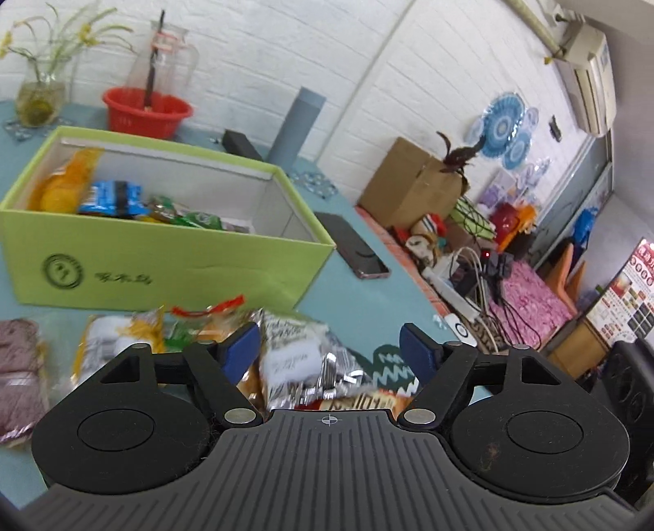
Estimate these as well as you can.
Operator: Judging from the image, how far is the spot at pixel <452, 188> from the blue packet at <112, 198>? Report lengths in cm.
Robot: It's about 91.5 cm.
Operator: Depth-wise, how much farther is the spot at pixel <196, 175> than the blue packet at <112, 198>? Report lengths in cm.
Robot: About 10.2 cm further away.
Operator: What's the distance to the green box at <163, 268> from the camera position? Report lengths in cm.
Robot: The depth is 20.1 cm.
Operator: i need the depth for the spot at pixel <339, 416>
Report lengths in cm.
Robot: Its depth is about 6.1 cm.
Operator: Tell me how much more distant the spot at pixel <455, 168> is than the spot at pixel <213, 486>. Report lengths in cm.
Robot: Something like 72.4 cm.
